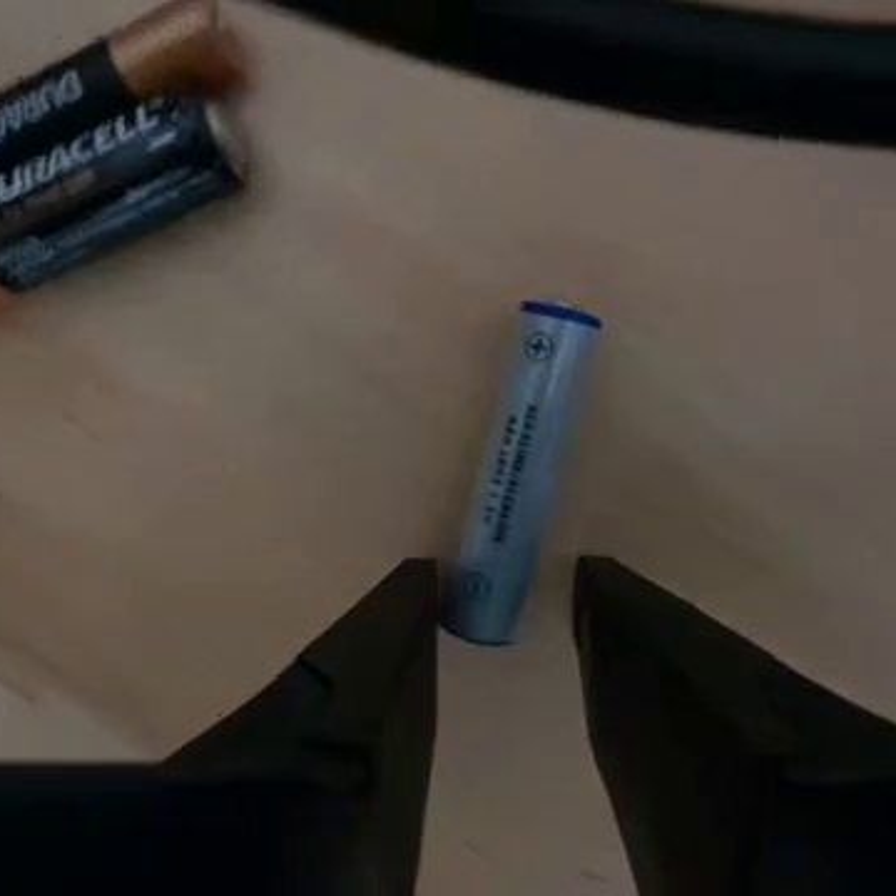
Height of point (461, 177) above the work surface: 0.0 cm.
